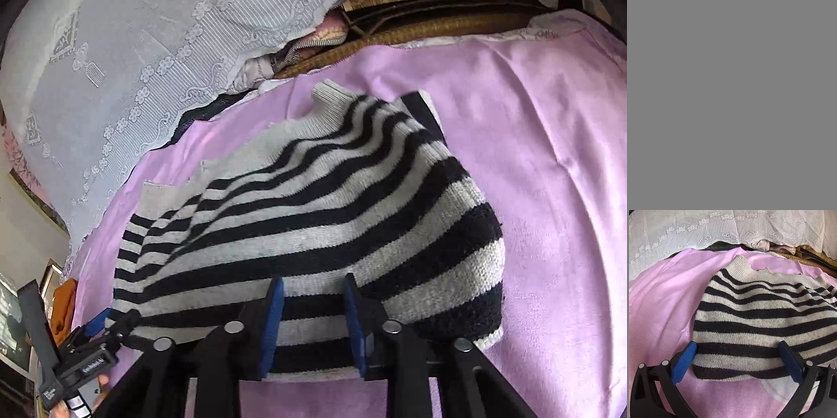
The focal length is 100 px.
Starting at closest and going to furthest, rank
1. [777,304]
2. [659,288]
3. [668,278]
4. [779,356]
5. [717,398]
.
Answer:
1. [717,398]
2. [779,356]
3. [777,304]
4. [659,288]
5. [668,278]

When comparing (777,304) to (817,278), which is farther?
(817,278)

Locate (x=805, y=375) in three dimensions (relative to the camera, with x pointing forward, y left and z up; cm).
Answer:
(4.8, -5.5, -4.7)

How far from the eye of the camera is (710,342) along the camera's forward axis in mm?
112

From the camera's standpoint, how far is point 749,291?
17.1 centimetres

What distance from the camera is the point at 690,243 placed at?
0.362m

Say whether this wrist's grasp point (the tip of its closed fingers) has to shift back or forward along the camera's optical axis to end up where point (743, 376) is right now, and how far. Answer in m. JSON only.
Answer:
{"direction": "back", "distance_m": 0.041}

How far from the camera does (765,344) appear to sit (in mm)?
108

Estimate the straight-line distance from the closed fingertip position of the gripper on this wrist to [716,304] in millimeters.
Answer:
61

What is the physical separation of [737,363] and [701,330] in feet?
0.205

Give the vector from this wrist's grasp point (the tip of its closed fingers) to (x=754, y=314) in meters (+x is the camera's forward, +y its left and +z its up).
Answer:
(0.010, -0.026, 0.037)

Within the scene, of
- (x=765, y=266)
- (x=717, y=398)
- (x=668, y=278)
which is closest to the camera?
(x=717, y=398)

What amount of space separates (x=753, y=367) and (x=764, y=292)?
11.9 centimetres

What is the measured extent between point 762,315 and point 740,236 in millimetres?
438

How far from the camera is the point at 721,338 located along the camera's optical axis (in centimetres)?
11.3

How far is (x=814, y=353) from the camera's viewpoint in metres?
0.087

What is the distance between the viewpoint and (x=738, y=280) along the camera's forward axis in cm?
19.9

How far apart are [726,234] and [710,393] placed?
1.784 ft

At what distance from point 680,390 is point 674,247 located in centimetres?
56.2

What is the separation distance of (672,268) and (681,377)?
1.096 ft

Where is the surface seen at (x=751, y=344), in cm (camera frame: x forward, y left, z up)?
(10.8, -2.1, -3.4)

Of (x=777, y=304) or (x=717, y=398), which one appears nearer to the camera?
(x=717, y=398)

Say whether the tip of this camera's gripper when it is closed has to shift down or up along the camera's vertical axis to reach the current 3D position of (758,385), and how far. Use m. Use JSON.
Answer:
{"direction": "down", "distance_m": 0.039}

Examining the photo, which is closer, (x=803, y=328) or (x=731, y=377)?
(x=731, y=377)

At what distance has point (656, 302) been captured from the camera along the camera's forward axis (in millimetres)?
167

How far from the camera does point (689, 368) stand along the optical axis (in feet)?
0.318

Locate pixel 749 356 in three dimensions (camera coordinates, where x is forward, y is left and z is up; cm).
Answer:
(10.1, -1.7, -4.6)
